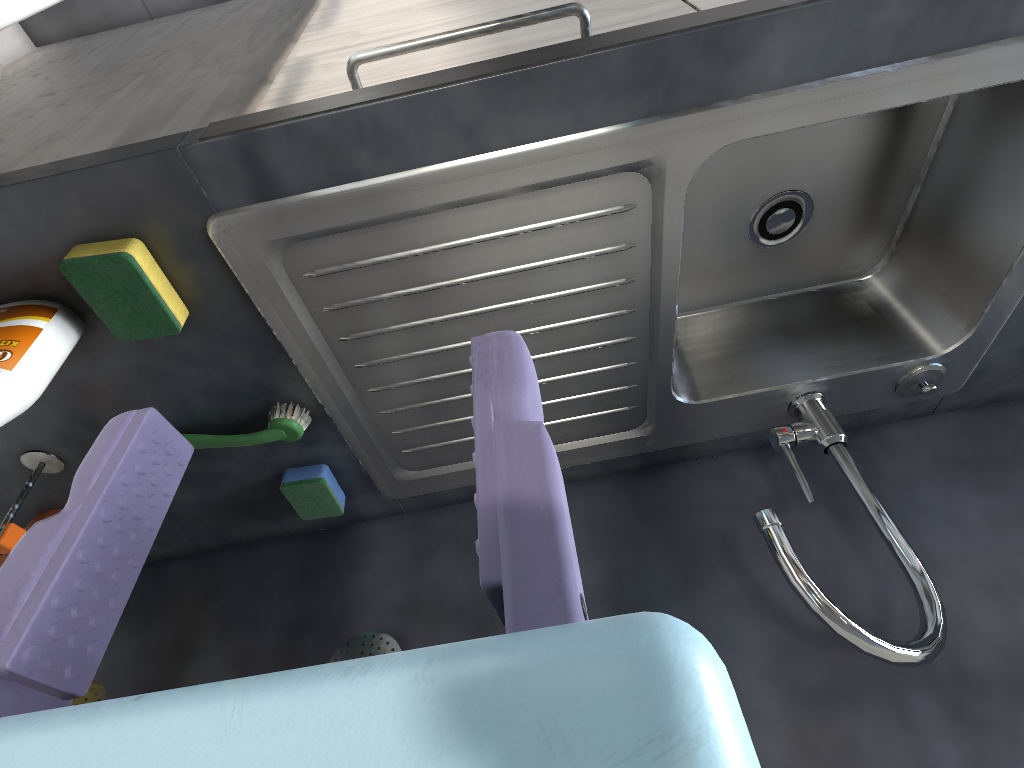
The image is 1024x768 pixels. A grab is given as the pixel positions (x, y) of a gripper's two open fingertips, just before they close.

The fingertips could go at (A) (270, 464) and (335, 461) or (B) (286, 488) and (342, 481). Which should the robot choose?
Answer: B

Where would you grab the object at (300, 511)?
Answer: [[279, 479], [332, 467]]

